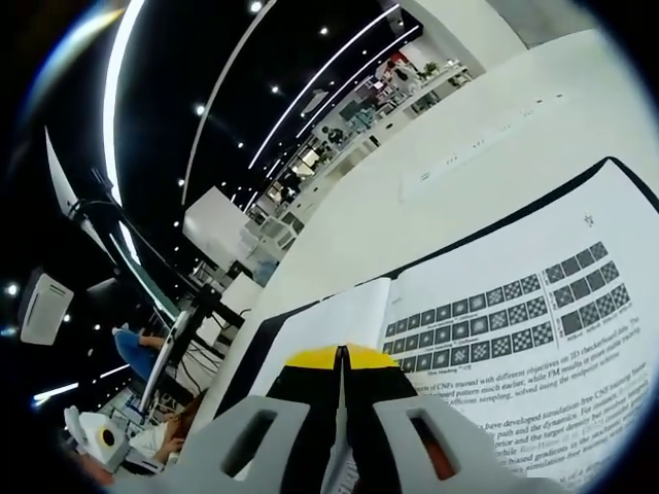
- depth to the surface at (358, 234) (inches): 11.7
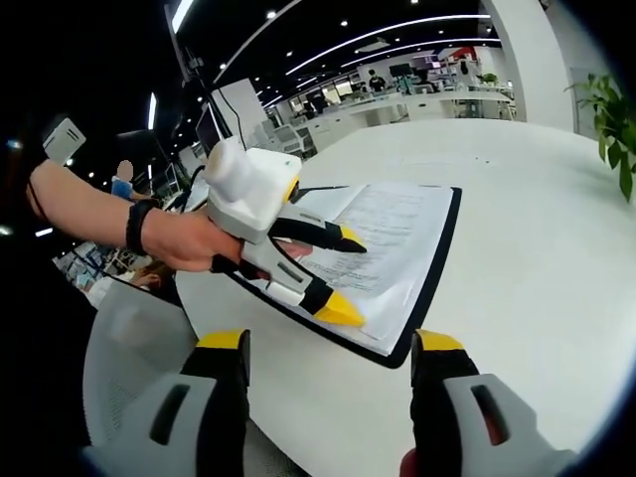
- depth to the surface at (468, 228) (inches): 9.6
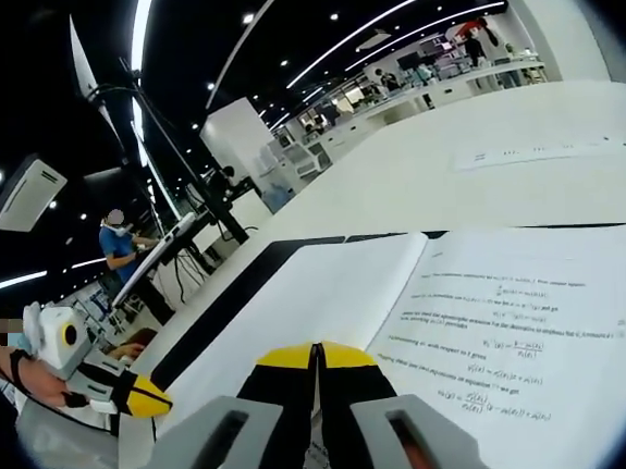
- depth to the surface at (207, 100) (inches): 144.5
